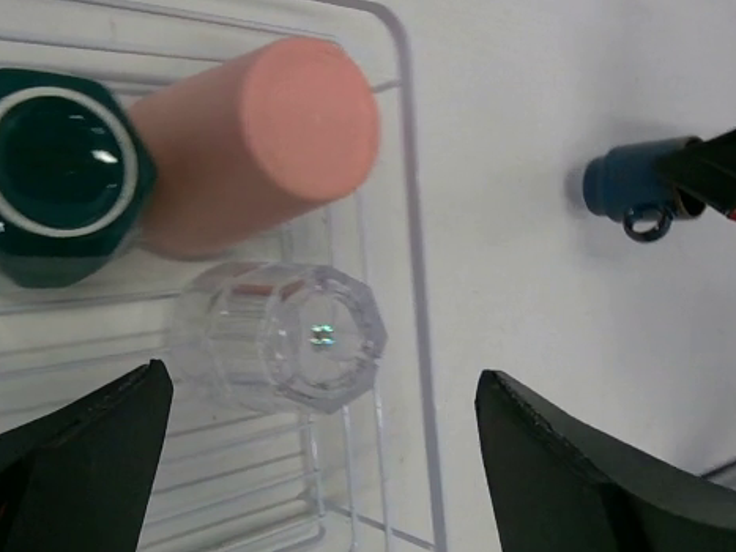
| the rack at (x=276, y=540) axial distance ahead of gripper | 0.053 m |
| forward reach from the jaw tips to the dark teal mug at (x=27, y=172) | 0.067 m |
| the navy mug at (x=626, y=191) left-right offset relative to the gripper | Right: 0.221 m |
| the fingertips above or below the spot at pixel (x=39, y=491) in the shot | Above |
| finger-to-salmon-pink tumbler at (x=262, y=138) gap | 0.102 m |
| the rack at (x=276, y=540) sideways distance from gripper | Left: 0.039 m |
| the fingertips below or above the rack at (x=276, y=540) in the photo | Above |
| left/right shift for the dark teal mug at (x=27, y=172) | Left: 0.092 m |
